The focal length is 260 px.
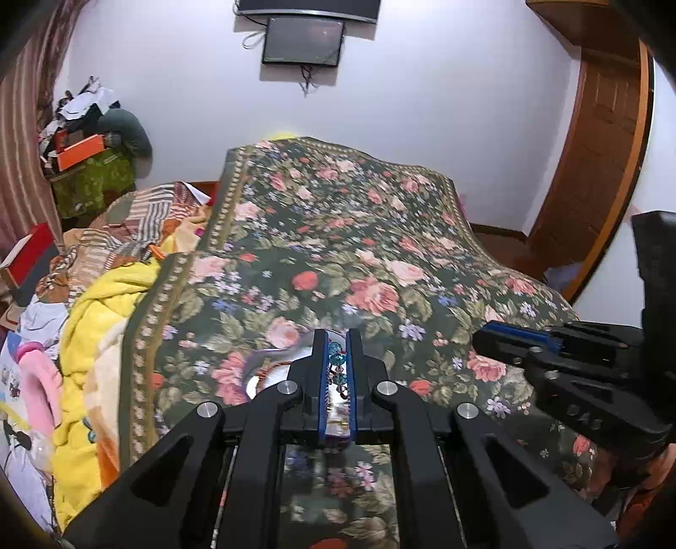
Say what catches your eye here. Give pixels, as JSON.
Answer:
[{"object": "beaded bracelet", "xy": [336, 359]}]

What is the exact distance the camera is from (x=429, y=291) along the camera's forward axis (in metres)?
0.317

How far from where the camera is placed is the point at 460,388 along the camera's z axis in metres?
0.236

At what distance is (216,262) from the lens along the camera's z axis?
12.17 inches

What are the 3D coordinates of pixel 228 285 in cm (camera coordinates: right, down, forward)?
(-13.0, 1.5, 28.8)

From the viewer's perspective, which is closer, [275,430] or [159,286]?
[275,430]

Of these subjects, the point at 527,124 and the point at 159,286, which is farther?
the point at 527,124

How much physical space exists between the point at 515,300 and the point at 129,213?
1.151m

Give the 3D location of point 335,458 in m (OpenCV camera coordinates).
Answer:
(-0.003, 0.149, 0.169)

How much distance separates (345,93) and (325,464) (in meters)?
1.547

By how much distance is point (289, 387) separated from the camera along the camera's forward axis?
80 mm

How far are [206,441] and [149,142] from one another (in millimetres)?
1723

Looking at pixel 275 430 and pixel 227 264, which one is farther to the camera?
pixel 227 264

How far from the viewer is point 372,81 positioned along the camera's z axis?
1161 millimetres

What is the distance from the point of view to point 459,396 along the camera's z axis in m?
0.228

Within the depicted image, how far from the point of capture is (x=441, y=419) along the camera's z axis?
0.217ft

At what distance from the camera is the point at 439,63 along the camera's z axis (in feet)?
3.562

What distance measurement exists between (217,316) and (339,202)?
0.446 meters
